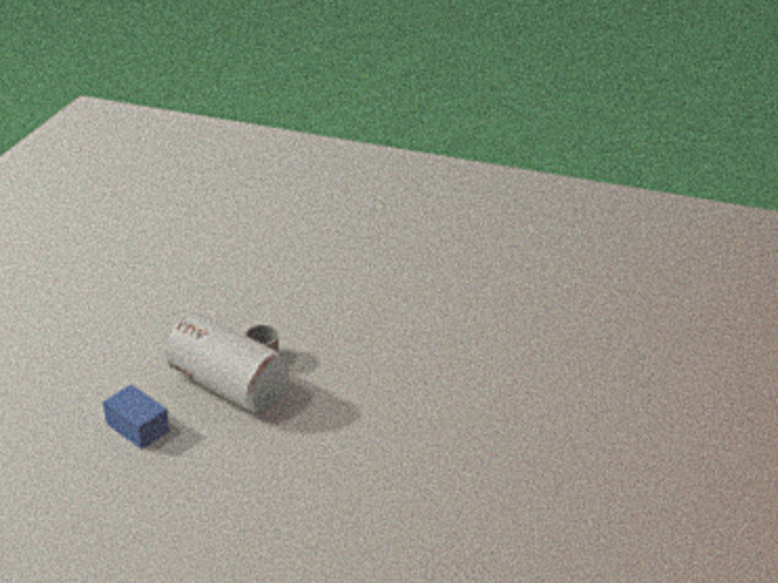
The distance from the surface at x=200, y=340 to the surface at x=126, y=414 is 0.11 metres.
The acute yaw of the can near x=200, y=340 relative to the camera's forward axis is 55°.
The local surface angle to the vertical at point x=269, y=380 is 1°.
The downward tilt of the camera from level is 35°.
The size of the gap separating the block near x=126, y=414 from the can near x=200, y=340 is 0.05 metres.
